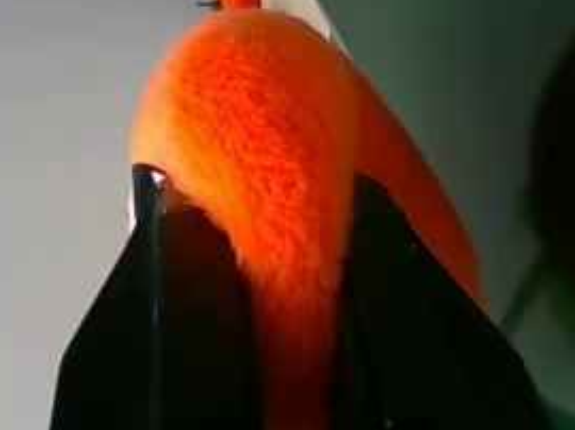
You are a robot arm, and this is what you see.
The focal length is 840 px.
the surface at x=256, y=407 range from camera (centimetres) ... 6.7
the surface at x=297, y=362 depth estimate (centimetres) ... 7.2
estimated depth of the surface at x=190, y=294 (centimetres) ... 7.0
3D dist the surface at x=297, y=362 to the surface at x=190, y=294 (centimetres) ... 1.1
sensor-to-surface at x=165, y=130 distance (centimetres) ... 8.0
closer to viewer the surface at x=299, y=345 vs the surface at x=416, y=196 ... surface at x=299, y=345
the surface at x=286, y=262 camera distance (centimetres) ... 7.2
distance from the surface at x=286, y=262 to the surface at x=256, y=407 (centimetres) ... 1.2
